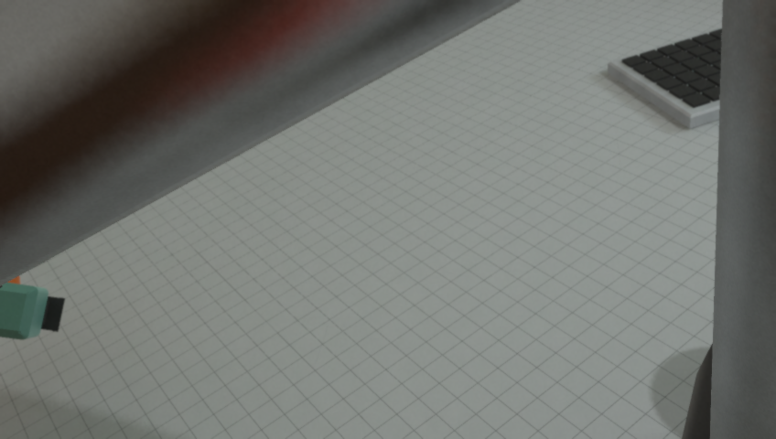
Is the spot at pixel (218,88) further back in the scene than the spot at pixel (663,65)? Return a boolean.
False
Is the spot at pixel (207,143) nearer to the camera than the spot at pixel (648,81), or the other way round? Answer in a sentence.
The spot at pixel (207,143) is closer.
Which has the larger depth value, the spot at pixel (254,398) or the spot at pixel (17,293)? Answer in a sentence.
That would be the spot at pixel (254,398).
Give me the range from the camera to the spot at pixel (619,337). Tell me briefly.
Close to 0.463 m.
